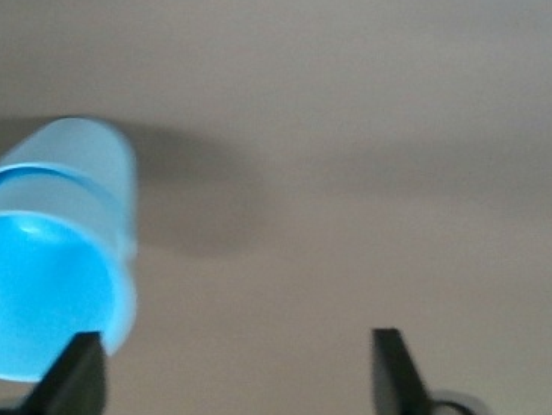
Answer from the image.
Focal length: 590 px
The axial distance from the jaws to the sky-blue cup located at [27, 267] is ten centimetres.
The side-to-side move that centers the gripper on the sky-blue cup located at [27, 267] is ten centimetres left.
